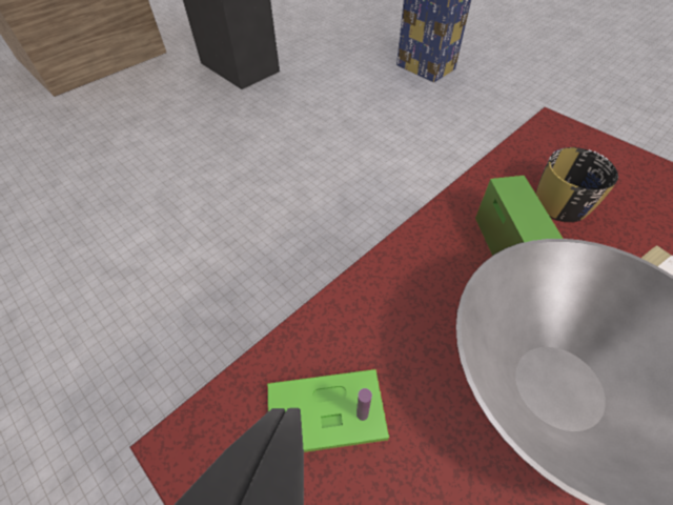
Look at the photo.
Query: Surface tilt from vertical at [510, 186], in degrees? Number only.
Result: 90
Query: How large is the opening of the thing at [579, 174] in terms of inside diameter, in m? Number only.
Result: 0.071
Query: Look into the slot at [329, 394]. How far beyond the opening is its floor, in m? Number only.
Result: 0.003
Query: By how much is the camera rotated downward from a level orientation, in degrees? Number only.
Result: 53
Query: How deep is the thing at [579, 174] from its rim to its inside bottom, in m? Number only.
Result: 0.055
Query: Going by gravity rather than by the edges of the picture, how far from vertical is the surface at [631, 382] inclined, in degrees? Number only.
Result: 43
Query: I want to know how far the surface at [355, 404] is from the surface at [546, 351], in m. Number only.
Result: 0.189
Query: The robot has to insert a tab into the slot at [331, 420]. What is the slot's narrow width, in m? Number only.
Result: 0.010
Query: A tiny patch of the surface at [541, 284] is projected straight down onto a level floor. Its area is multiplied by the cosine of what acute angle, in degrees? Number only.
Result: 49
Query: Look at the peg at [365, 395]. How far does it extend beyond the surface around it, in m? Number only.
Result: 0.050
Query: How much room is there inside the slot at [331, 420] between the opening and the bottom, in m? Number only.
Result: 0.006
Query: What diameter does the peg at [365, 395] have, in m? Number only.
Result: 0.011
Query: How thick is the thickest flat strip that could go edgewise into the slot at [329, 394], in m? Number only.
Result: 0.012
